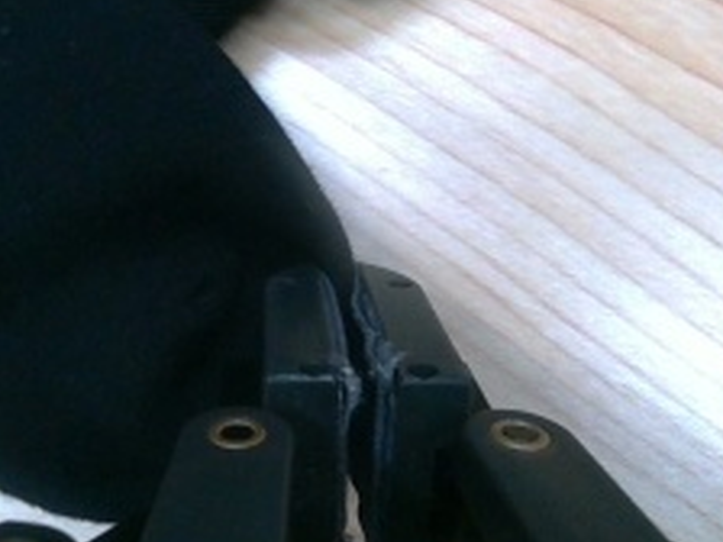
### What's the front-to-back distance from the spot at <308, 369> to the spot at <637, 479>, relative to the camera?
3.9 cm

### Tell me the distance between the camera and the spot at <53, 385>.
9.7 cm

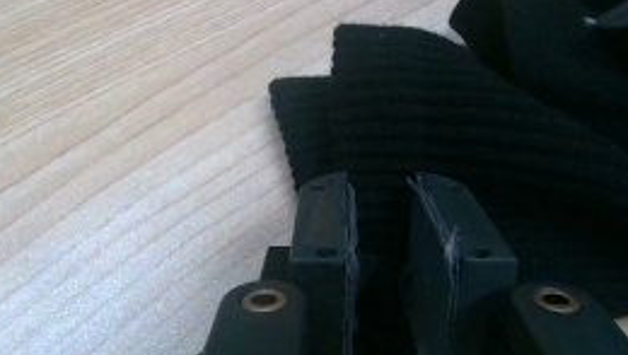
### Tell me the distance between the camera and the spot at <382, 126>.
10.6 cm

